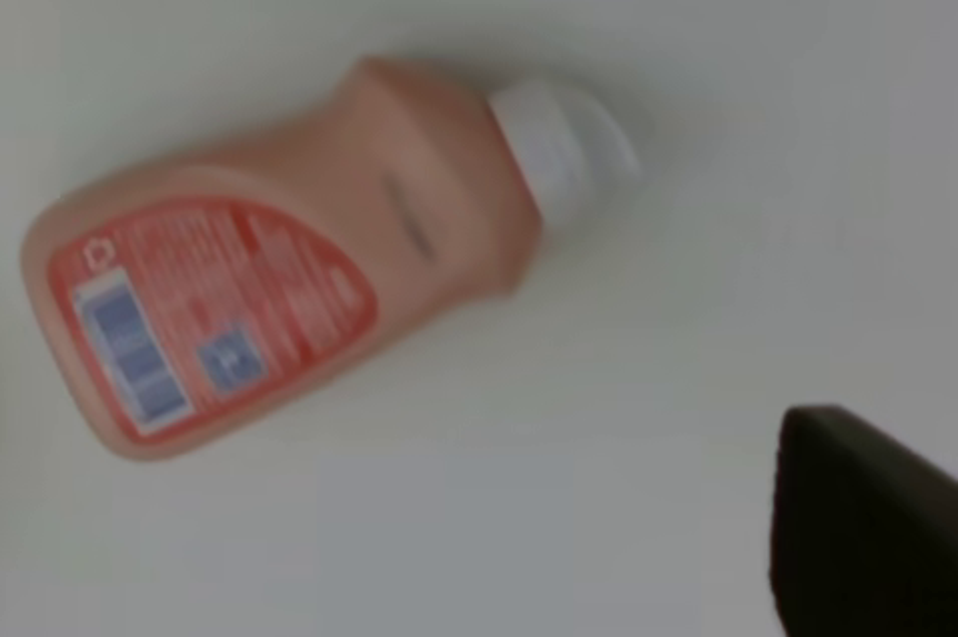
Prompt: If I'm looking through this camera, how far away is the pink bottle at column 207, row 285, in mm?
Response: Approximately 230 millimeters.

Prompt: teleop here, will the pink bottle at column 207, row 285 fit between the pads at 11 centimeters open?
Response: Yes

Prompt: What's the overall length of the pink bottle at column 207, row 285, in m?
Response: Looks like 0.117 meters.

